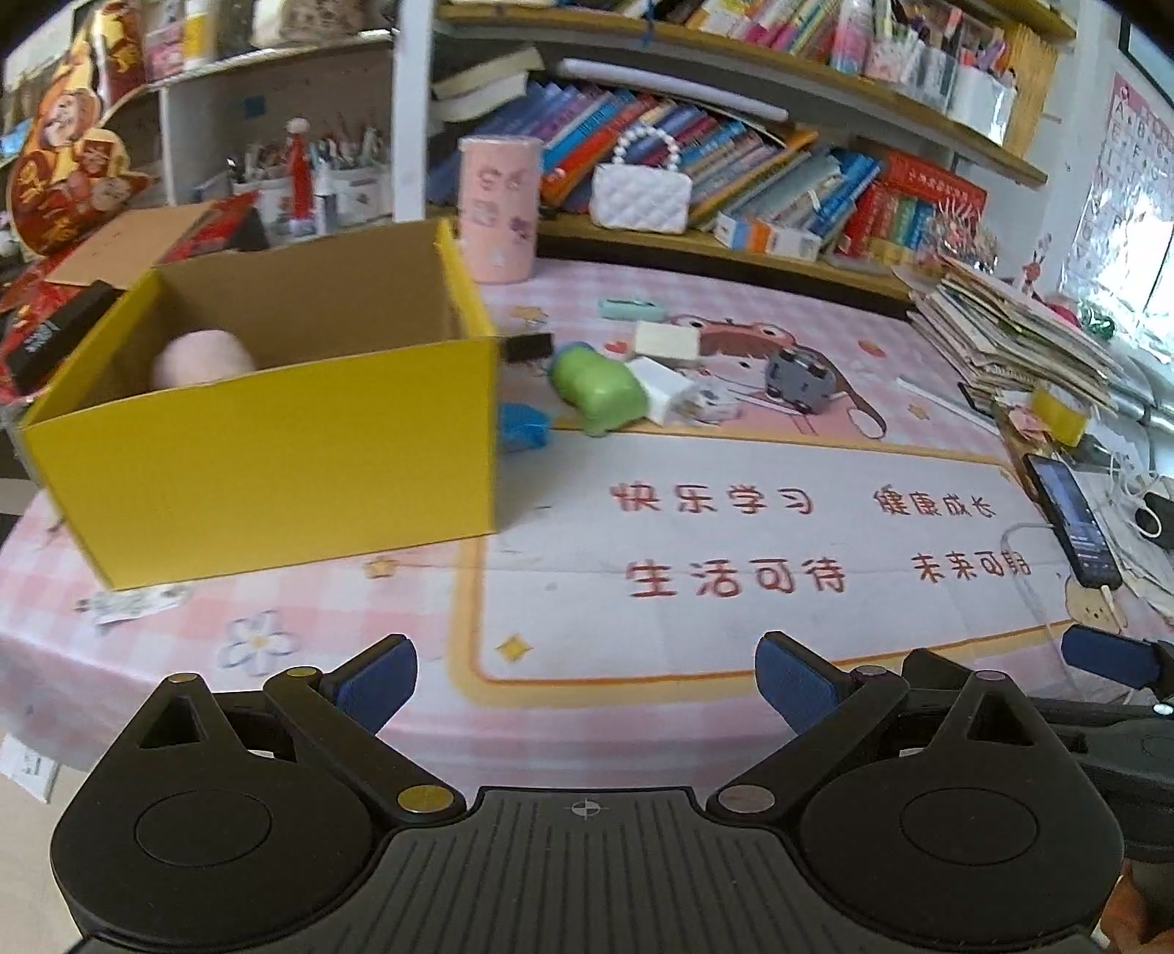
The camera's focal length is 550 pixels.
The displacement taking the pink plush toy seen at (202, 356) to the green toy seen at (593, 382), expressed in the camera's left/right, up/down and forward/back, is 257 millimeters right, 14 millimeters down and 85 millimeters forward.
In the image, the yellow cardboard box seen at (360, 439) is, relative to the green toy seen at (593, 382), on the left.
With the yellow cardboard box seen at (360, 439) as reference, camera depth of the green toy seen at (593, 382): farther.
